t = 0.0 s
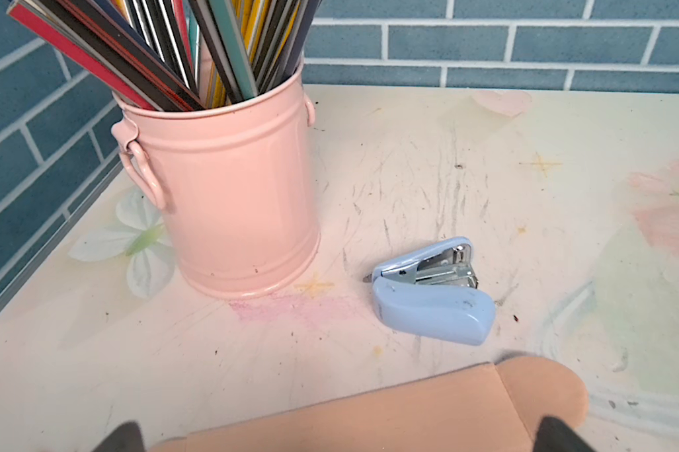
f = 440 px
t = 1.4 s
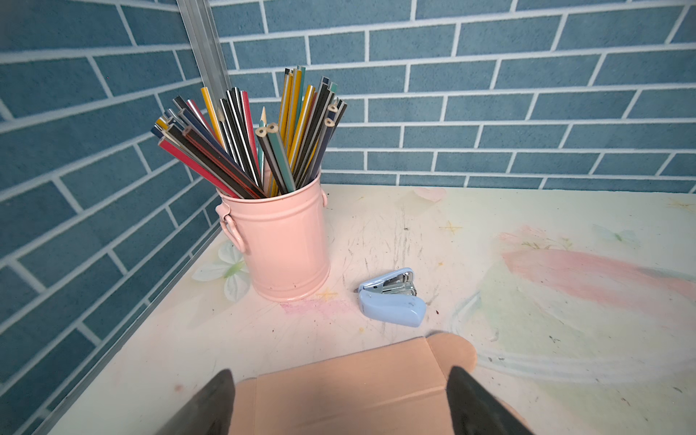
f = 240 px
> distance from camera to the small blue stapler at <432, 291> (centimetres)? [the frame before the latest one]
It's about 22.5 cm away.
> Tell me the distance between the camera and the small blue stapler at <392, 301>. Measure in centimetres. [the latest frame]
Looks like 22.3 cm.
